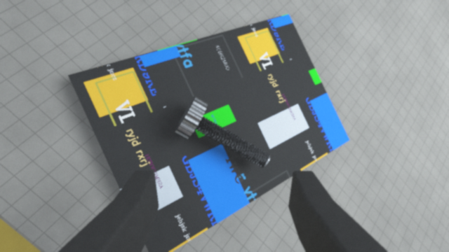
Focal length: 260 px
Query: Say the move that gets the fingers lined up with the spot at column 338, row 15. [inches] A rough figure will do.
Result: 5 inches right, 3 inches up
Query: How far should the end effector advance along its axis to be level with the book? [inches] A rough figure will do.
Result: 4 inches
Query: What translation, sideways and vertical only, points the jaws at the spot at column 327, row 7? [inches] A rough figure will do.
Result: 5 inches right, 3 inches up
Query: Does the book sit on the left-hand side of the gripper in this picture? Write 1 for yes and 0 for no.
Result: 0
Query: To point the jaws dead-on at the spot at column 81, row 8, how much should they move horizontally and vertically in the gripper's frame? [inches] A rough figure will do.
Result: 4 inches left, 3 inches up
